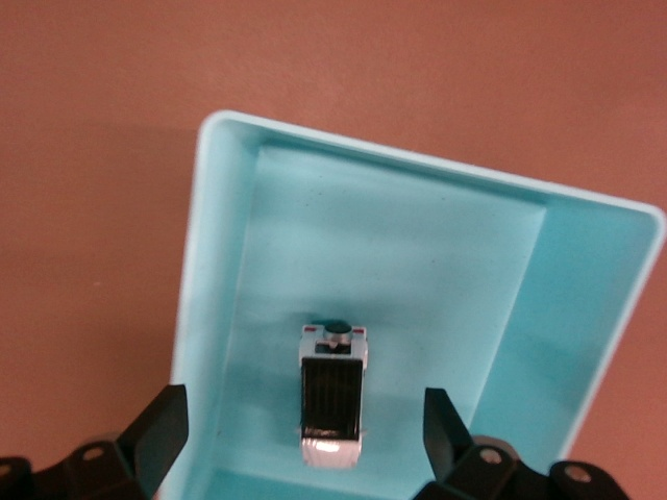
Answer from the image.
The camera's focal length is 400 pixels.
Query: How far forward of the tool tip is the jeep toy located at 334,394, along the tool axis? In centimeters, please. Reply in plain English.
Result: About 10.6 cm, forward only.
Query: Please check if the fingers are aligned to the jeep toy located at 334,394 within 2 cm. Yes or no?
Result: No.
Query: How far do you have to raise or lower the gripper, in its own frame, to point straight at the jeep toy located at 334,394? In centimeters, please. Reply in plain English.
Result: The gripper should go 5.0 cm down.
